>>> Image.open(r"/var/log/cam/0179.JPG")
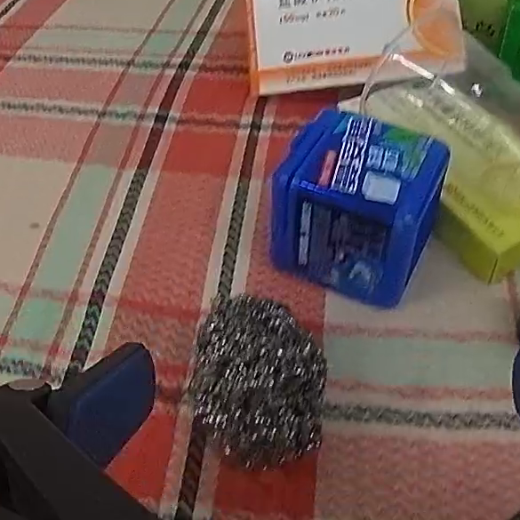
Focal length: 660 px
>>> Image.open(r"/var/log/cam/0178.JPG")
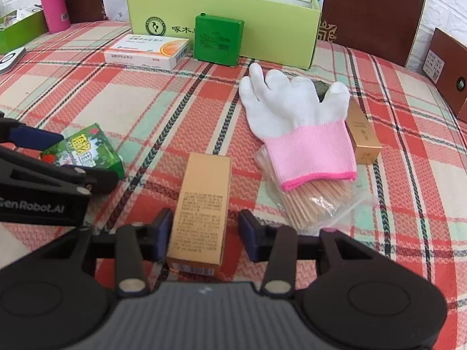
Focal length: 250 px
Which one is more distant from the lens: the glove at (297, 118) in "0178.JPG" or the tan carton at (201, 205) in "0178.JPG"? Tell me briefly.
My answer is the glove.
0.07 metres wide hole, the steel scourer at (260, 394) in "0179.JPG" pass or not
yes
